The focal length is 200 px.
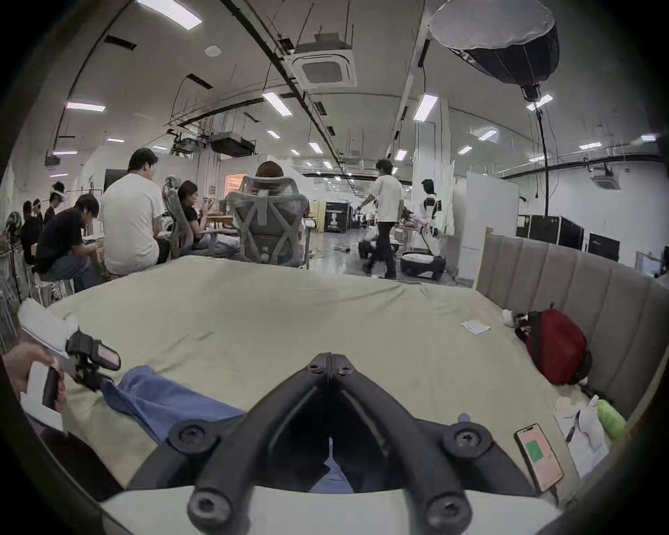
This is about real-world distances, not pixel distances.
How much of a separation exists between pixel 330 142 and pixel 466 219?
20.955 ft

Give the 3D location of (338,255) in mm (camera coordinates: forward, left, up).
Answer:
(4015, -74, 253)

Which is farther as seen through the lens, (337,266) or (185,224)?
(337,266)

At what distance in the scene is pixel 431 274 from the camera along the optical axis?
2.78 m

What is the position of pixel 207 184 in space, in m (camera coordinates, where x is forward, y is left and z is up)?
(6.078, 4.815, 3.145)

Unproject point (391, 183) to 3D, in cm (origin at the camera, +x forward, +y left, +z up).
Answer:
(258.0, -80.3, 120.0)

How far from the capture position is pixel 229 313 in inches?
22.29

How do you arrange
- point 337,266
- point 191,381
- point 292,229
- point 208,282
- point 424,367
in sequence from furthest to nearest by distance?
point 337,266 > point 292,229 > point 208,282 > point 424,367 > point 191,381

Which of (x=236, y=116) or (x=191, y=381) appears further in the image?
(x=236, y=116)

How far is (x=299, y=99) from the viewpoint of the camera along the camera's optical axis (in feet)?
11.24

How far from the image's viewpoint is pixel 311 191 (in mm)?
7110

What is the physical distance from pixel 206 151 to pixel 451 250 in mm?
8449

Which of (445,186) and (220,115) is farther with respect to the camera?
(220,115)

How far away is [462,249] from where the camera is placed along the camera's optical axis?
266.7cm

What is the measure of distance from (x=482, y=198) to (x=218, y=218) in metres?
3.67

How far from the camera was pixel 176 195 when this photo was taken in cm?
128.8

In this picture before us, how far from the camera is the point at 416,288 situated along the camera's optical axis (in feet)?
3.17

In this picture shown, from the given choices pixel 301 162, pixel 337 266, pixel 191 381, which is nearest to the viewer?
pixel 191 381

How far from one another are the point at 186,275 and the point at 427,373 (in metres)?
1.11

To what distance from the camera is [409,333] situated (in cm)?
55.7

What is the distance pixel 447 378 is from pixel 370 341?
0.23 m

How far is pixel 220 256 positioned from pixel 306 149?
276.93 inches

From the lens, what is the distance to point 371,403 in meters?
0.06
